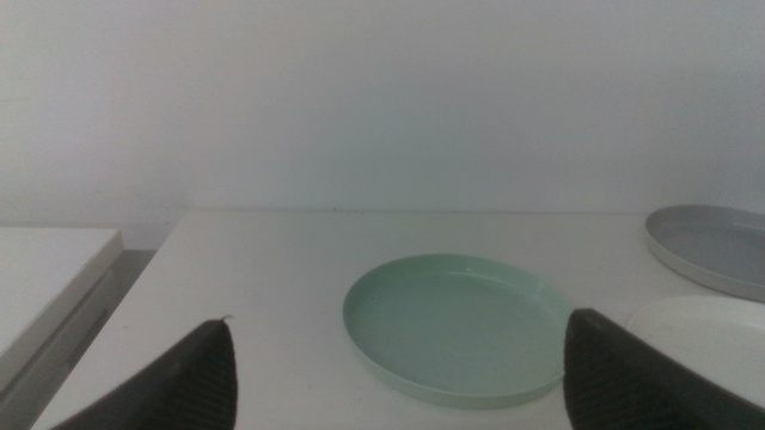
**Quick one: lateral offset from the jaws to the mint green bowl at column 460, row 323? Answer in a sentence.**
I need to move sideways to line up with the mint green bowl at column 460, row 323, and the move is 6.1 cm right.

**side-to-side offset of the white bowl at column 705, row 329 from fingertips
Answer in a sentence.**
The off-center distance of the white bowl at column 705, row 329 from the gripper centerline is 26.1 cm right.

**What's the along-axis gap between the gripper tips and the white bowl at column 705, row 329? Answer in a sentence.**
Depth-wise, along the approach, the white bowl at column 705, row 329 lies in front of the fingers by 28.2 cm.

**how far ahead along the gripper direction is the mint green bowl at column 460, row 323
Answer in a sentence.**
The fingertips would draw even with the mint green bowl at column 460, row 323 after a forward move of 28.2 cm.

